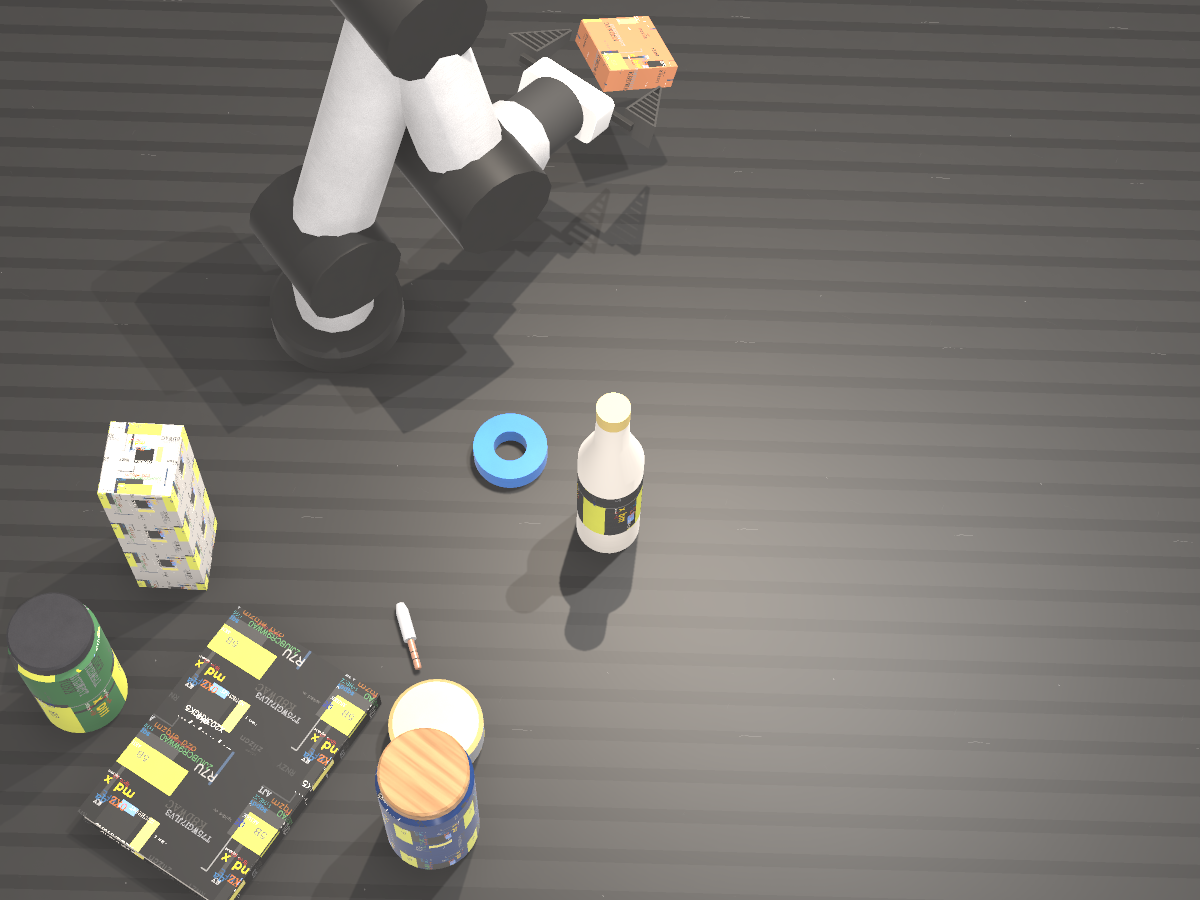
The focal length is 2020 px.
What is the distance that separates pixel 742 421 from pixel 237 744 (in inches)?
22.75

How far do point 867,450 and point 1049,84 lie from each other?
0.503 meters

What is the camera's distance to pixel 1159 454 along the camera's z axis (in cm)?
198.1

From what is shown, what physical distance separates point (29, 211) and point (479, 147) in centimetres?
57.5

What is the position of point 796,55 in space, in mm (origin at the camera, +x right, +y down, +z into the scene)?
(214, -429, 2203)

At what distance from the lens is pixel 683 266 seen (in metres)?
2.073

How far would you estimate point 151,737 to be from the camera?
1803mm

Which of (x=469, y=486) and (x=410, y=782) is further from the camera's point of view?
(x=469, y=486)

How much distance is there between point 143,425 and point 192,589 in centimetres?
20.8

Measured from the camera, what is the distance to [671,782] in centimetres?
181.7

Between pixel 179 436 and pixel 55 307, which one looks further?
pixel 55 307

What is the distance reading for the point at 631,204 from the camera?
210.8cm

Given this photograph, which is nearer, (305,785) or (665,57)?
(305,785)

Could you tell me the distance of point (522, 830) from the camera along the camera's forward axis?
1794 millimetres

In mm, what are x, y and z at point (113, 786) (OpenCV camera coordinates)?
(-428, 296, 1781)

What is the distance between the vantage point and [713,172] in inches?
83.80

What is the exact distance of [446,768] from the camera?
5.456ft
